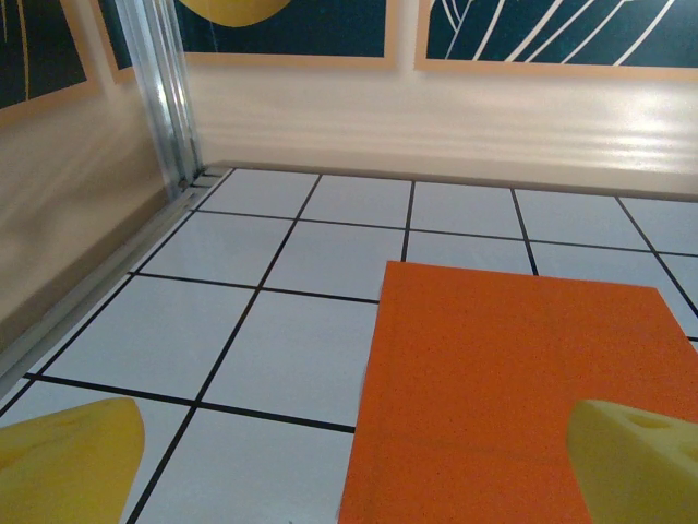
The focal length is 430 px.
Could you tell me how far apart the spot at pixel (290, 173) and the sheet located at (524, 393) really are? I'd say 33.7 cm.
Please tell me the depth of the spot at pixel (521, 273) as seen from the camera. Depth: 32.4 cm.
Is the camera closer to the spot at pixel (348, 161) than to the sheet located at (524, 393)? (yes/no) No
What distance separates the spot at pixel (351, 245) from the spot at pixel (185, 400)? Around 17.9 cm.
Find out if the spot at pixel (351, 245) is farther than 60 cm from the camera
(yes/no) No
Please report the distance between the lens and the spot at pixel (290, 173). 47.8 cm or so.
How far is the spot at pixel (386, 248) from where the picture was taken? 35.5 cm or so.
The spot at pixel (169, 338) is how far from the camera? About 27.3 cm.
